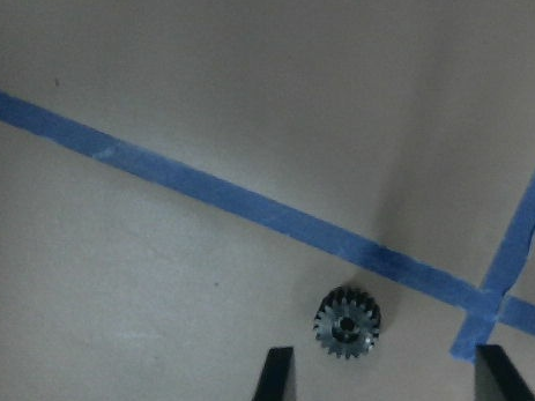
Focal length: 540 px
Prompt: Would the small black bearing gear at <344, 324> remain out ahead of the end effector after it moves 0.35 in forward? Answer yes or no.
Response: yes

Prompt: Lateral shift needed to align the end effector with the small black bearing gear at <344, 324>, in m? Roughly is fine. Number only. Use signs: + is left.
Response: 0.01

